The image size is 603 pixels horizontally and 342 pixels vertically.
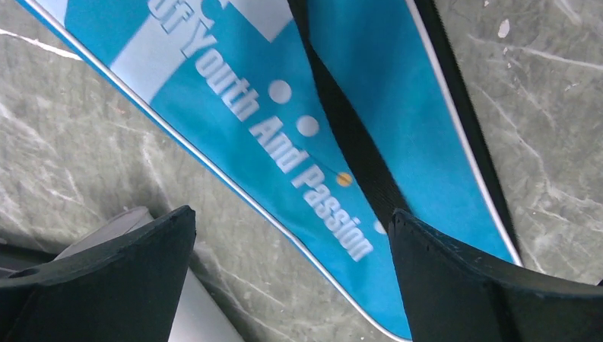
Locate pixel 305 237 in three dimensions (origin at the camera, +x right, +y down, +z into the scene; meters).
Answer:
(0.003, 0.045, 0.224)

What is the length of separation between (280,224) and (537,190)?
0.159 meters

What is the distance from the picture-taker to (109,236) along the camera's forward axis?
225mm

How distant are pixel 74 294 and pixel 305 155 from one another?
14.0 cm

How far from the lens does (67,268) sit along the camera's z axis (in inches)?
3.07

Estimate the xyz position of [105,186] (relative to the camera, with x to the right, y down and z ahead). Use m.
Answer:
(-0.143, 0.012, 0.239)

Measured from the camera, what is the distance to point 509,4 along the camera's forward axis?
155 mm

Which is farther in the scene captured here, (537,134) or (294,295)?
(294,295)

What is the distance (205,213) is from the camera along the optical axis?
23.4cm

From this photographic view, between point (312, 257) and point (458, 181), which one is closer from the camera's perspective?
point (458, 181)

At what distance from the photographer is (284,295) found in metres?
0.255

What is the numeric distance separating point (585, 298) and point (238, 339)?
10.44 inches

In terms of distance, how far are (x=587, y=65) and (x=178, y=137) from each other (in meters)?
0.224

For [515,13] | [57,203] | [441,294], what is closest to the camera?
[441,294]

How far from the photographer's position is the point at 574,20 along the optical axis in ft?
0.502

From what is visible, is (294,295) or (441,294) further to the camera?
(294,295)

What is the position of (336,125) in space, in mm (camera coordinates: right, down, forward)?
(20, -26, 186)

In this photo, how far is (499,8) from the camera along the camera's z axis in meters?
0.156

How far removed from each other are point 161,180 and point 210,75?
89 mm

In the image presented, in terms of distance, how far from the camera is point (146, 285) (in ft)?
0.337

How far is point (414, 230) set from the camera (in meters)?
0.114

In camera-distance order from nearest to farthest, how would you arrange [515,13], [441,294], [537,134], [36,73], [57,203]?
[441,294], [515,13], [537,134], [36,73], [57,203]

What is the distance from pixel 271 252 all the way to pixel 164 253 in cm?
13.0
